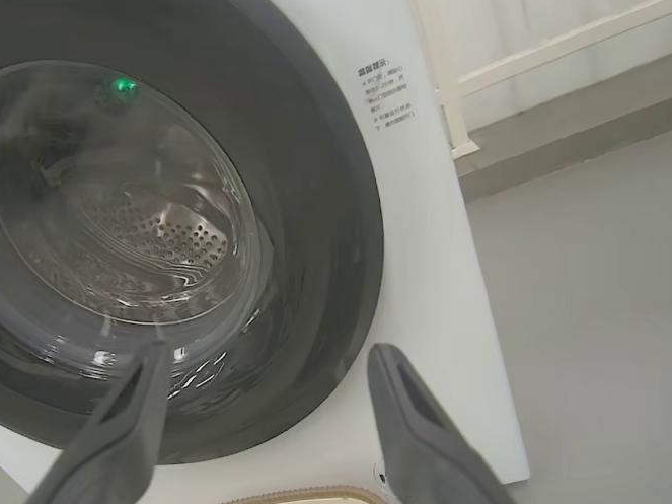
Question: Judge whether the spot at <131, 162> lies more than 87 cm away from the camera.
Options: Yes | No
Answer: No

Question: So how far away from us is the spot at <224, 57> in this picture?
Options: 70 cm | 32 cm
Answer: 32 cm

Question: Quick one: depth of the spot at <506, 77>?
Options: 1269 cm | 599 cm | 282 cm | 133 cm
Answer: 133 cm

Question: From this vantage point, how far off is the spot at <151, 259>?
Options: 100 cm | 48 cm | 23 cm
Answer: 48 cm

Question: What's the 3D distance the spot at <66, 246> to the spot at <540, 91>?
Options: 134 cm | 72 cm
Answer: 134 cm

Question: Tell me if the spot at <542, 408> is farther away than the spot at <66, 246>.
Options: No | Yes
Answer: Yes

Question: what is distance of the spot at <540, 91> to the camera
Options: 147 cm | 219 cm | 98 cm
Answer: 147 cm

